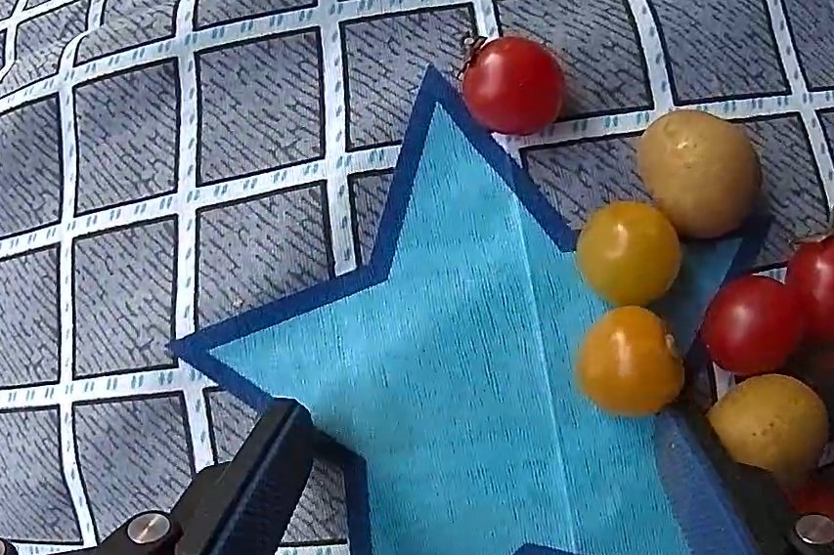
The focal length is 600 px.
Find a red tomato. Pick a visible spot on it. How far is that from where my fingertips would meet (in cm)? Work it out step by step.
Where the fingertips would meet: at (483, 406), depth ≈ 13.1 cm
Red tomato: at (512, 82), depth ≈ 12.5 cm
Ahead = object depth - fingertip depth = 12.5 - 13.1 = -0.6 cm
Right of the fingertips ≈ 0.6 cm
Down from the fingertips ≈ -7.0 cm
Total distance = √(ahead² + right² + down²) = √((-0.6)² + 0.6² + (-7.0)²) = 7.1 cm
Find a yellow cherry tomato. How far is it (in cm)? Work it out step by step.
Position in the image: (626, 249)
Opposite edges: (575, 253), (680, 253)
Span in the image = 680 - 575 = 105 px
Actual span ≈ 2.2 cm
Depth = focal length × actual span / span in the image = 600 × 2.2 / 105 = 12.6 cm
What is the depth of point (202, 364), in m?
0.128
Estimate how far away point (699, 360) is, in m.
0.126
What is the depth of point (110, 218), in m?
0.136
